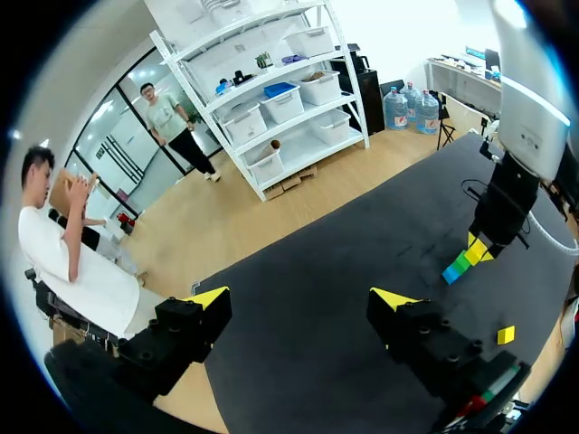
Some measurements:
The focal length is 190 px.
- What distance separates the spot at [399, 124] from the camera? Use a full sentence.
- The spot at [399, 124] is at a depth of 1.62 meters.
- the spot at [226, 334] or the spot at [209, 157] nearer to camera
Use a full sentence.
- Of the two, the spot at [226, 334] and the spot at [209, 157], the one nearest the camera is the spot at [226, 334].
- Where along the depth axis is the spot at [317, 171], counting from the camera? Use a full sentence.
- The spot at [317, 171] appears at a camera distance of 1.70 meters.
- Give the depth of the spot at [328, 211] relative to the camera. Use a full sentence.
- The distance between the lens and the spot at [328, 211] is 1.41 meters.
- Give the depth of the spot at [375, 158] relative to the camera. Use a full sentence.
- From the lens, the spot at [375, 158] is about 1.56 meters away.
- Determine the distance from the spot at [399, 124] to the spot at [328, 211]. Use a full sentence.
- The straight-line distance between the spot at [399, 124] and the spot at [328, 211] is 1.29 meters.
- Find the real distance, not the image one, between the spot at [209, 157] and the spot at [317, 171]. Use a full sentence.
- Measured point to point, the spot at [209, 157] and the spot at [317, 171] are 2.09 meters apart.
